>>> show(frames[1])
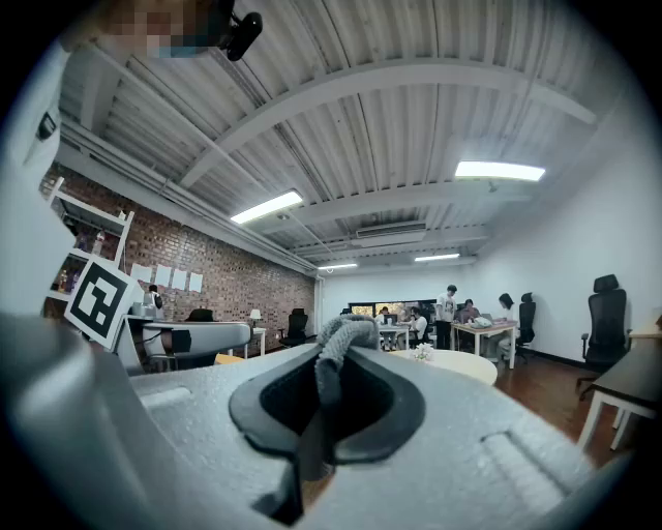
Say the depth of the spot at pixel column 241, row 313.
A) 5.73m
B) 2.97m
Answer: B
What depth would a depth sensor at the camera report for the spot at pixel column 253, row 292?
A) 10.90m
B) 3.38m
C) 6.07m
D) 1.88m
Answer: B
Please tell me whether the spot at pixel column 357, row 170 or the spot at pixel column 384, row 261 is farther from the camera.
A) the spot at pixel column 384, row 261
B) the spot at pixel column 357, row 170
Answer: A
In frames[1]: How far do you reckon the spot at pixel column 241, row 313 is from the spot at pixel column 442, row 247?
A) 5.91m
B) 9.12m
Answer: A
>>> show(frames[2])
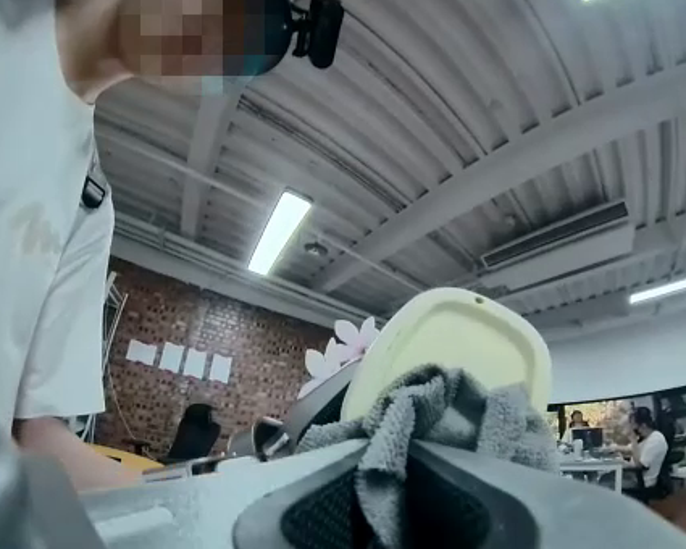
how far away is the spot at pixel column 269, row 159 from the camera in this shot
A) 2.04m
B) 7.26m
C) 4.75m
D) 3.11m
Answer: A
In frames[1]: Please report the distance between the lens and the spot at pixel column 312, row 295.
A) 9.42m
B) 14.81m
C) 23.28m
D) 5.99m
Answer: D
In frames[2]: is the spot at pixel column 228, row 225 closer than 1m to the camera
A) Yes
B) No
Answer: B
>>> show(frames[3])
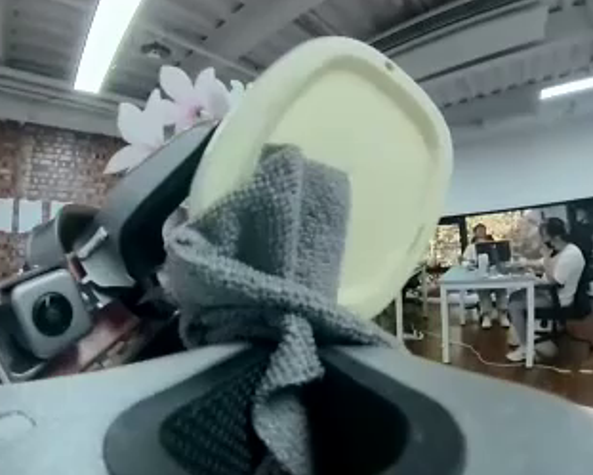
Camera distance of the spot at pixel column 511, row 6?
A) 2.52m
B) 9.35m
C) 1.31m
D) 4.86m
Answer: C
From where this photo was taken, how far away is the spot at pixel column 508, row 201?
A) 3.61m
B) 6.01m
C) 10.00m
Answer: A
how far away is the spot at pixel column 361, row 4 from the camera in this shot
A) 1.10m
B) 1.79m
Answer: B
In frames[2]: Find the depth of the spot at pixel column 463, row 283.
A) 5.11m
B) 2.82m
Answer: B
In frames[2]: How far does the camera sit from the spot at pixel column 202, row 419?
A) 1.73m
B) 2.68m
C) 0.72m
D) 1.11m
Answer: A
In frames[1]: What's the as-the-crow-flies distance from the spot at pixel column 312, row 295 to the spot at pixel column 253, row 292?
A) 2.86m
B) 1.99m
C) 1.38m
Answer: A
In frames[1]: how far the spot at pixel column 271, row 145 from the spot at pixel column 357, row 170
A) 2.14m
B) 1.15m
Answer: B
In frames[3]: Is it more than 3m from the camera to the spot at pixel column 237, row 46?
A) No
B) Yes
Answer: A
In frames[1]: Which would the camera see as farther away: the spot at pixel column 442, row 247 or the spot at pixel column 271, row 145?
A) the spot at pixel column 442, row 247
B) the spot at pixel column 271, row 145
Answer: A
